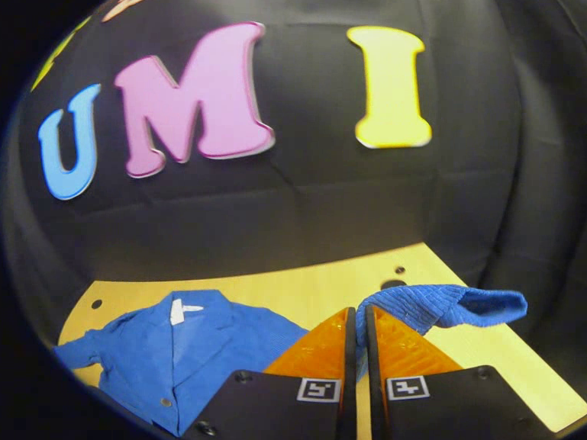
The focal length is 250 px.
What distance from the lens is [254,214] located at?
0.524 m

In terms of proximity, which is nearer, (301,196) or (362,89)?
(362,89)

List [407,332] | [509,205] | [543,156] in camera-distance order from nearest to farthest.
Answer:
[407,332] → [543,156] → [509,205]

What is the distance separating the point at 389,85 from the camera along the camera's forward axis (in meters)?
0.364

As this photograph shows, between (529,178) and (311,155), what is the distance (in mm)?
536

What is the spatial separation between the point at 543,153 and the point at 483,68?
0.914 ft

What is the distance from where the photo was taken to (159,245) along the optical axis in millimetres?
588

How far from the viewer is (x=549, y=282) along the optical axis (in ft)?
1.232

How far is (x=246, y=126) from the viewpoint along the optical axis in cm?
41.9

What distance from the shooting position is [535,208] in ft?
1.266

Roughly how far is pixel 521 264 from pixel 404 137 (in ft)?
1.747

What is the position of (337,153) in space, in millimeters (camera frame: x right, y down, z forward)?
(78, -142, 441)

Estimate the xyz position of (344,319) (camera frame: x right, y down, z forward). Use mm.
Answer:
(26, 64, 127)

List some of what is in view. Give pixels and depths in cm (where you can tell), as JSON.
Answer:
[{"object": "yellow wooden table", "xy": [325, 288], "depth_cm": 50.5}, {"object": "blue garment", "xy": [195, 349], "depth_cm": 38.0}, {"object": "sleeve", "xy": [447, 305]}]

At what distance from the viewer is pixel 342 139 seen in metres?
0.425

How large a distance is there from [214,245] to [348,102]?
0.459 m

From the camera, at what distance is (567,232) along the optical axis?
0.314 meters

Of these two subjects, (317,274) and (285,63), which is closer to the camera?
(285,63)
